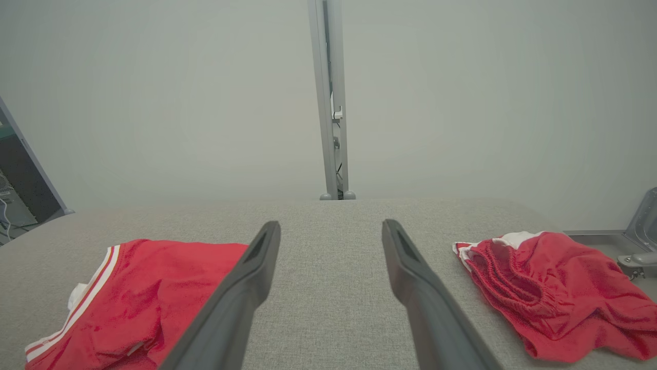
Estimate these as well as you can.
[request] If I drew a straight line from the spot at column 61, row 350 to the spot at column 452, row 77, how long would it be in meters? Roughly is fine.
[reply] Roughly 0.84 metres in a straight line.
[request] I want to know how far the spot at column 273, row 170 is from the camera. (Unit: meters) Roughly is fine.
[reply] About 0.80 metres from the camera.
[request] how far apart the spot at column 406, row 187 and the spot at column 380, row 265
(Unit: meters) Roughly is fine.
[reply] Best guess: 0.52 metres.
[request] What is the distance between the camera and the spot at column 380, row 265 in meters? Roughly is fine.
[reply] 0.33 metres.
